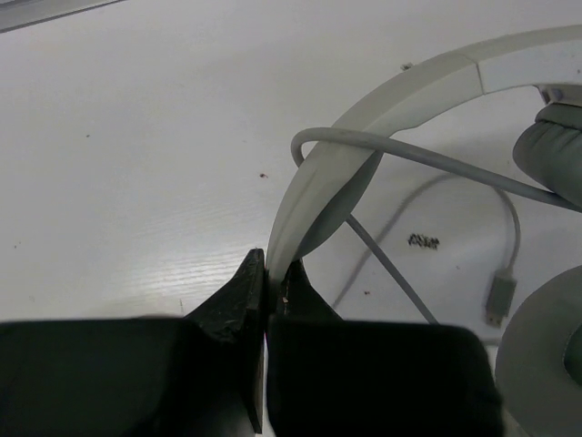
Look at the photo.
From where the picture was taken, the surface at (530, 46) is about 8.6 centimeters away.
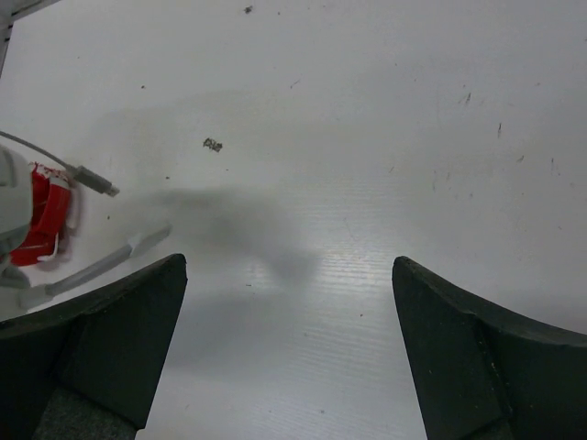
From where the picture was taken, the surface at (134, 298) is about 10.4 centimeters away.
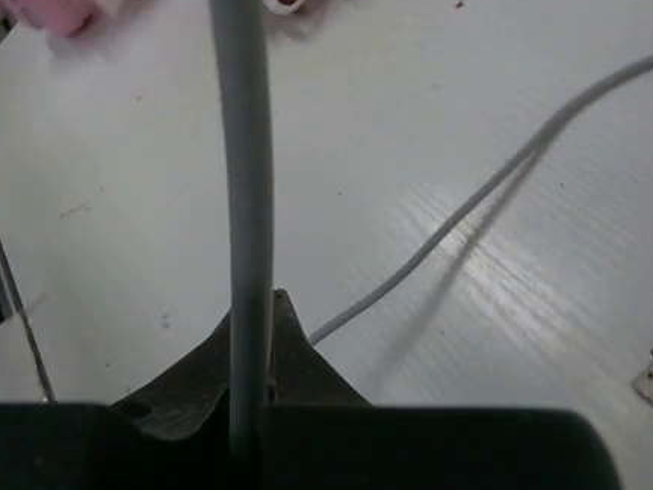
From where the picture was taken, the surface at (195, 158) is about 34.3 centimeters away.
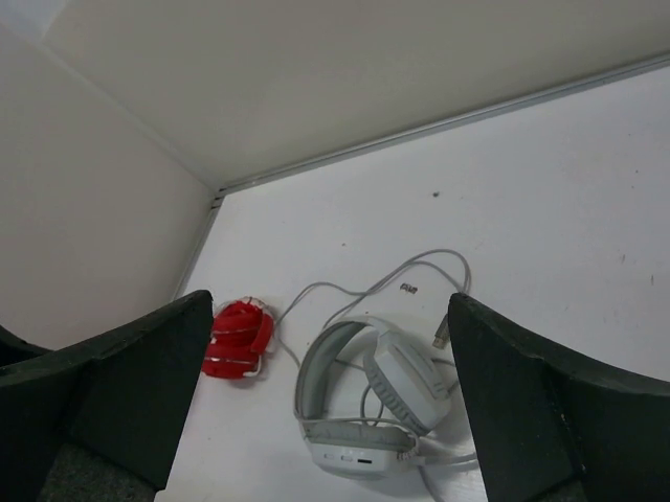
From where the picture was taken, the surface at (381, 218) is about 69.7 centimeters away.
